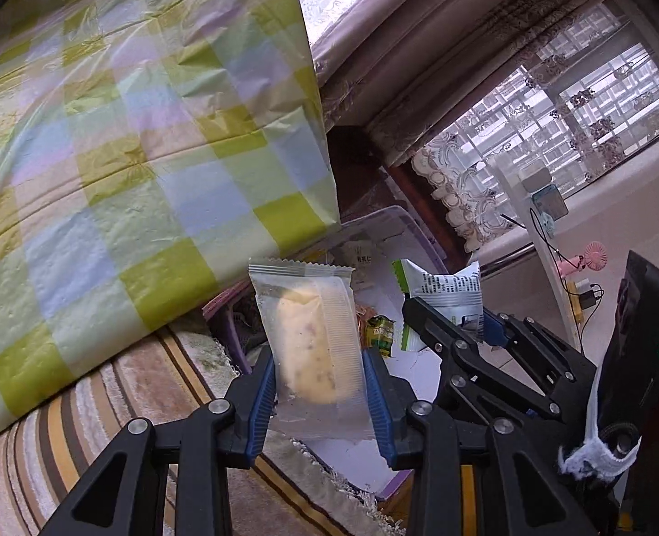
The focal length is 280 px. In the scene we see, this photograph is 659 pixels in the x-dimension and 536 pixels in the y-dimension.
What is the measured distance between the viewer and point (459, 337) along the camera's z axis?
130mm

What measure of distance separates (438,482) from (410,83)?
1673 mm

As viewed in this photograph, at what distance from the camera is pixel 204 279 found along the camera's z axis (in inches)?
6.53

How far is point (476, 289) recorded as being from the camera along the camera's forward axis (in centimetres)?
14.8

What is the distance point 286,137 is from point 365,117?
146.7cm

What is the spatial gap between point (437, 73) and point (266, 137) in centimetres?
140.5

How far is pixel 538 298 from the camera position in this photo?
3.589 feet

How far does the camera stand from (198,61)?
0.21 meters

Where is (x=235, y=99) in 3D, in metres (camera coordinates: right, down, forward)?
(-0.090, -0.168, 0.230)

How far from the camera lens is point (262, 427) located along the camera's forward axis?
7.5 centimetres

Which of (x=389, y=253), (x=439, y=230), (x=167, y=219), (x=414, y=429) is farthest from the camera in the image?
(x=439, y=230)

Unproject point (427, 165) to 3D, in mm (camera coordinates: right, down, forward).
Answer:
(601, -629, 1559)

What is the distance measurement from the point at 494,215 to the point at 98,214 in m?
1.73

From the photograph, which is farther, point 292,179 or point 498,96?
point 498,96

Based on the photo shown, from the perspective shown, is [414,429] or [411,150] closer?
[414,429]

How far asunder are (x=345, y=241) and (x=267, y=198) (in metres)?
0.20

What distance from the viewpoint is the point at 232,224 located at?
193mm

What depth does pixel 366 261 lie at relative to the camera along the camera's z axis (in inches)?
17.63

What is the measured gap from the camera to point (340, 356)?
106mm

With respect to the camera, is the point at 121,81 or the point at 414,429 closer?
the point at 414,429

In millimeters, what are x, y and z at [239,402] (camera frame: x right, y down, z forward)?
(-28, 42, 77)

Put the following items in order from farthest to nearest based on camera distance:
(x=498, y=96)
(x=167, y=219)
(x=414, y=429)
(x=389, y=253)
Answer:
(x=498, y=96) → (x=389, y=253) → (x=167, y=219) → (x=414, y=429)

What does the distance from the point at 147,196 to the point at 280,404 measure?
161 millimetres
